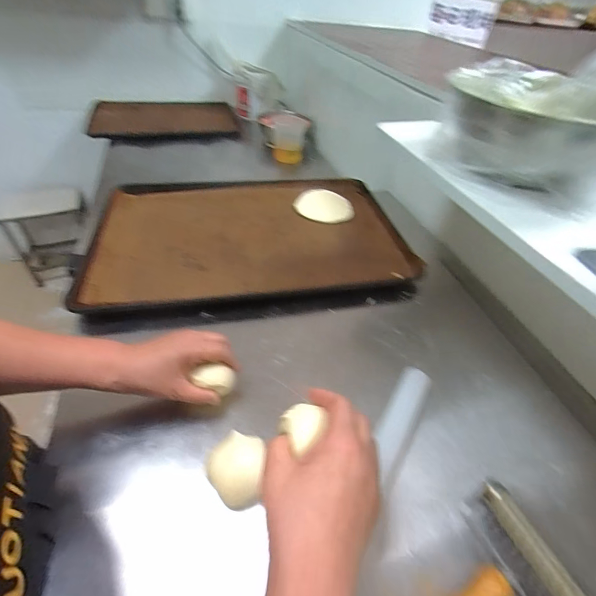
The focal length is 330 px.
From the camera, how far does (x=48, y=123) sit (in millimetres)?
1479

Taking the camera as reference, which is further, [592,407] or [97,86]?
[97,86]

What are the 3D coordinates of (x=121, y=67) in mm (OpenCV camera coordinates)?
(-742, -974, 1396)

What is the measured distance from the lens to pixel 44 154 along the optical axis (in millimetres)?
1557

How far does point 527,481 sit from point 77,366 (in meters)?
0.52

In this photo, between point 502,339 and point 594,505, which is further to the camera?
point 502,339

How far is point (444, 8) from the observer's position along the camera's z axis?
5.559 feet

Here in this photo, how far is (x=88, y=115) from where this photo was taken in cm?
150.7

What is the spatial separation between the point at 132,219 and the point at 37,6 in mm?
1139

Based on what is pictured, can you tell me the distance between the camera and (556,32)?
1.91 meters

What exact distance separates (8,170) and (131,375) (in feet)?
5.68

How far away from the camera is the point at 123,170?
4.544ft

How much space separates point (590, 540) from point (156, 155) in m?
1.55

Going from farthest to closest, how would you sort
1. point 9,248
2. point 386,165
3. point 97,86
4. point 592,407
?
point 9,248 > point 97,86 > point 386,165 > point 592,407

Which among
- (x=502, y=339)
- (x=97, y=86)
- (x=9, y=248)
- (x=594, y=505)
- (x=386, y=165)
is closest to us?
(x=594, y=505)

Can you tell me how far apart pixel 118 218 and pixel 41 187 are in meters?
1.27

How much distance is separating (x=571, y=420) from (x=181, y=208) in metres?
0.80

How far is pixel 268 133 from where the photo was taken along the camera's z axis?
1261mm

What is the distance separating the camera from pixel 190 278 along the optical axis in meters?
0.61

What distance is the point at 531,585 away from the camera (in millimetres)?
310

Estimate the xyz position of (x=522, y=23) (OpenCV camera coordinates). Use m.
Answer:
(1.364, -1.670, 1.875)

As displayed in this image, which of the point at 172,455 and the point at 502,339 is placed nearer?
the point at 172,455

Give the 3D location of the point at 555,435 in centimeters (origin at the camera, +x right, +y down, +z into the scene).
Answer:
(33.3, 17.6, 42.4)
